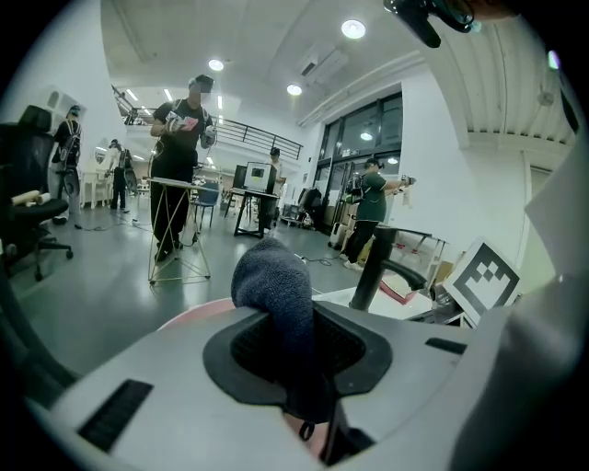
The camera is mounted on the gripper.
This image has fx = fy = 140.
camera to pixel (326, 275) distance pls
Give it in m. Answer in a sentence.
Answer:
The depth of pixel (326, 275) is 1.53 metres.
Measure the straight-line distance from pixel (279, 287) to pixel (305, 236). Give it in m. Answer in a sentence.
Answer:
The vector from pixel (279, 287) to pixel (305, 236) has a length of 3.06 metres.
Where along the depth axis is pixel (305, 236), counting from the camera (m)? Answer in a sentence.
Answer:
The scene depth at pixel (305, 236) is 3.13 metres.
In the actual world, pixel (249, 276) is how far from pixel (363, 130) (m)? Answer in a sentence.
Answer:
The distance from pixel (249, 276) to pixel (363, 130) is 4.92 metres.
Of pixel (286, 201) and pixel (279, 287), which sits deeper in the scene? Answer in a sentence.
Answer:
Comparing pixel (279, 287) and pixel (286, 201), the more distant object is pixel (286, 201).
